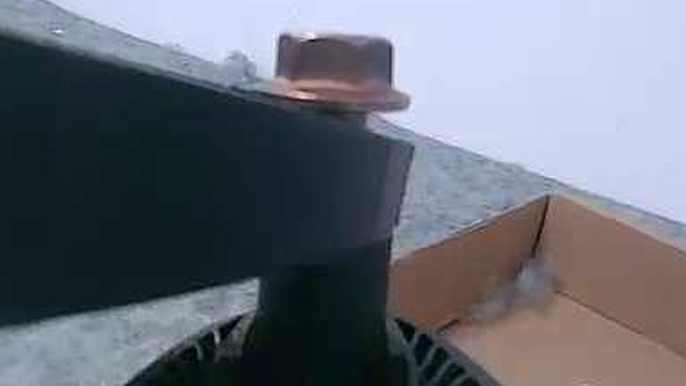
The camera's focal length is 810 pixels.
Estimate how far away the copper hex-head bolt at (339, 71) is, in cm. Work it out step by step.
True span ≈ 1.6 cm
Endpoints: (277, 67), (391, 76)
Span in pixels = √((391 - 277)² + (76 - 67)²) = 114 px
Distance from the camera = focal length × true span / span in pixels = 810 × 1.6 / 114 = 11.4 cm
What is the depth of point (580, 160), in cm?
45.8
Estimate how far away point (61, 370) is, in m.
0.25
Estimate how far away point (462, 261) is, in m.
0.30
